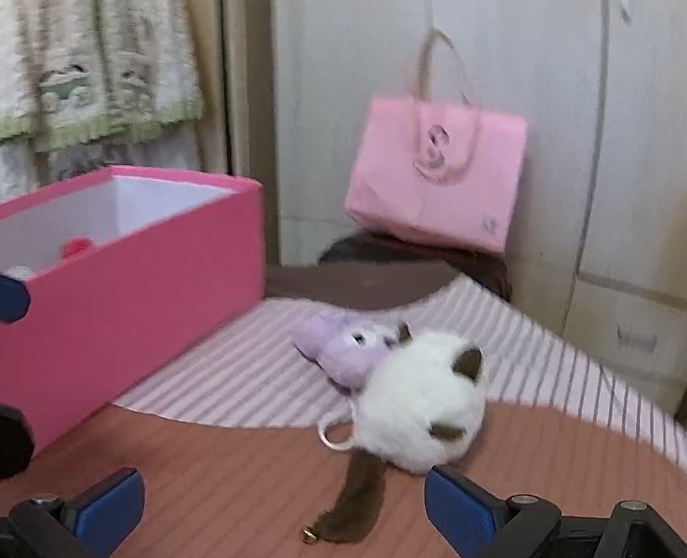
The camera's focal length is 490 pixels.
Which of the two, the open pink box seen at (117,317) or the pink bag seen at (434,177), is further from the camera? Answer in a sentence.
That's the pink bag.

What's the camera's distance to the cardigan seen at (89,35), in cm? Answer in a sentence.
The cardigan seen at (89,35) sits about 94.6 centimetres away.

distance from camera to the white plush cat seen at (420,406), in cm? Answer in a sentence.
The white plush cat seen at (420,406) sits about 25.0 centimetres away.

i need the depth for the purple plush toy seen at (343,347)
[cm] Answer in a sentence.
It's about 32.4 centimetres away.

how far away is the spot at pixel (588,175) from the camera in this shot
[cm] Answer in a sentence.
The spot at pixel (588,175) sits about 89.8 centimetres away.

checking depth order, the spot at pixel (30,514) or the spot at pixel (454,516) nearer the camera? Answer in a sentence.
It looks like the spot at pixel (30,514) is nearer.

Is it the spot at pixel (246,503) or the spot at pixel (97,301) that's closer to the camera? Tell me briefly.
Going with the spot at pixel (246,503).

